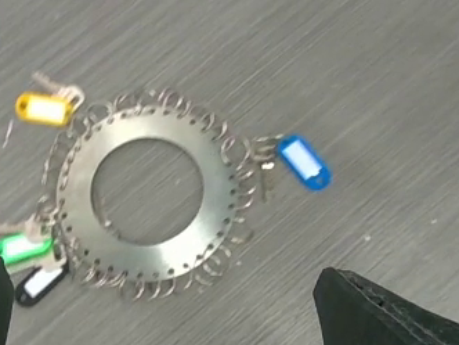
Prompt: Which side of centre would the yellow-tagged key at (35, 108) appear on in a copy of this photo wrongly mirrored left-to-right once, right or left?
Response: right

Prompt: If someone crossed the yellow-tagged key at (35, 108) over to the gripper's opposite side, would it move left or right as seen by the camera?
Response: right

